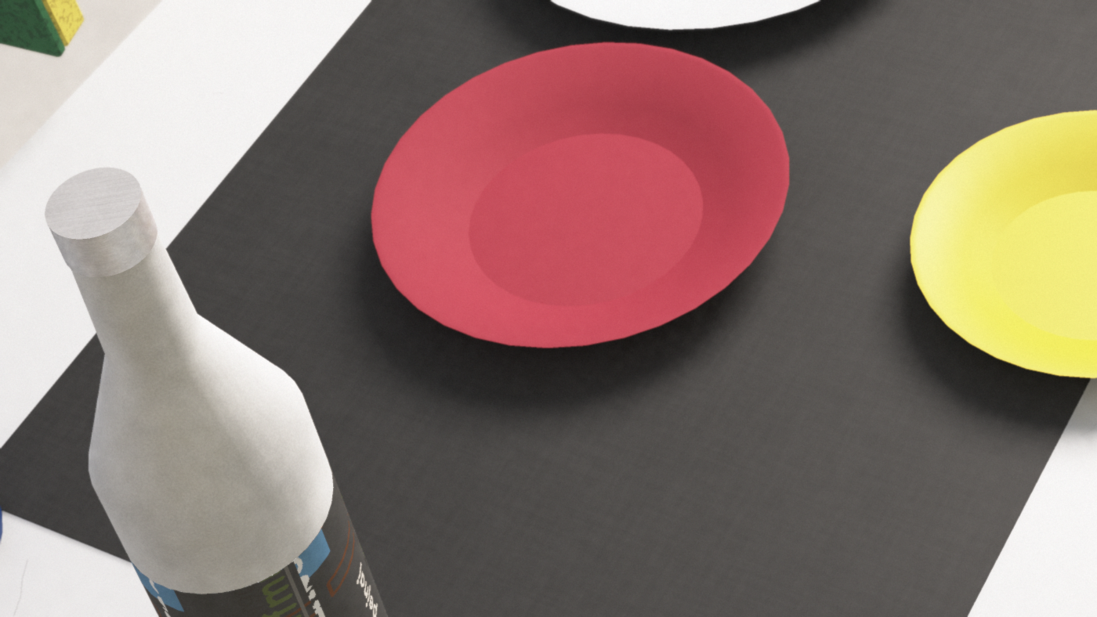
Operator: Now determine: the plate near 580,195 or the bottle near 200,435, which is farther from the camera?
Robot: plate
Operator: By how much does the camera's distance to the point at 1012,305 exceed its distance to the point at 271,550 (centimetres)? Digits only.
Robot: 22.2
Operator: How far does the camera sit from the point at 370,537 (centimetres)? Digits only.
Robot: 100.9
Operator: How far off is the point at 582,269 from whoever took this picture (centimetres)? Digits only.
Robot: 108.4
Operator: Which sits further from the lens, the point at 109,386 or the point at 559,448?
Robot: point at 559,448
